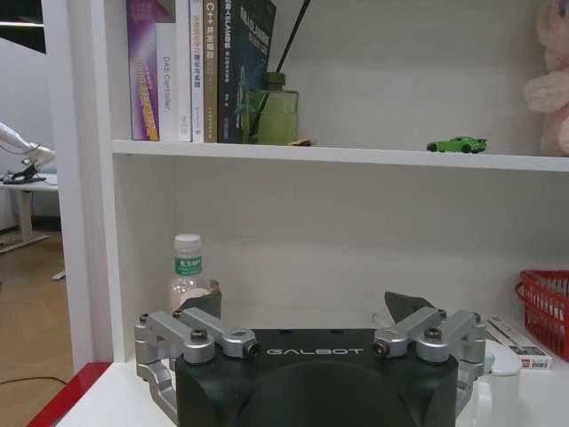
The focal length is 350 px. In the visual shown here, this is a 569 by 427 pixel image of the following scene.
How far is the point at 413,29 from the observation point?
65.1cm

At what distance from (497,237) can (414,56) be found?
40.3 cm

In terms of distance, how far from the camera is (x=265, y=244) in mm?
750

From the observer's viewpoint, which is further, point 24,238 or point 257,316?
point 24,238

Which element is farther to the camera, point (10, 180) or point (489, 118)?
point (10, 180)

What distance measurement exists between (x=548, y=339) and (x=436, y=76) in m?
0.530

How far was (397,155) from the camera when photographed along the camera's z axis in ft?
1.527

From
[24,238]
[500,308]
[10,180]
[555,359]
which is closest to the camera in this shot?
[555,359]

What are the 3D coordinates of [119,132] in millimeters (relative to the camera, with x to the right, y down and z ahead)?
(-241, -124, 504)

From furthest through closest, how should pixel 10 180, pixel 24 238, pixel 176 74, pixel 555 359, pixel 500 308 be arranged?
pixel 24 238 > pixel 10 180 > pixel 500 308 > pixel 555 359 > pixel 176 74

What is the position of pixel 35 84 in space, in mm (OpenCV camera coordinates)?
(-3010, -1604, 4159)

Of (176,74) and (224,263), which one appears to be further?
(224,263)

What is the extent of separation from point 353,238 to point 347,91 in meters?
0.297

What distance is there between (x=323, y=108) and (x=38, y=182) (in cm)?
308.8

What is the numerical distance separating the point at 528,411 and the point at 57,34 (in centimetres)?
103.5

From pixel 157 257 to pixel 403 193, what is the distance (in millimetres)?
499

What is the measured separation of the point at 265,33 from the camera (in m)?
0.631

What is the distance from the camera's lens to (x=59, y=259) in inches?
125.83

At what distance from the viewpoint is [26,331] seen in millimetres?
2037

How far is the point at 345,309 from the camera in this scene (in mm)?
768

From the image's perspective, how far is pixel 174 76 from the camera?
51.4cm

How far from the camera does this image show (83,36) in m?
0.697

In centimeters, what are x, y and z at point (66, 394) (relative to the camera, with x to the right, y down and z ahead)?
(-44.6, 35.7, 70.5)
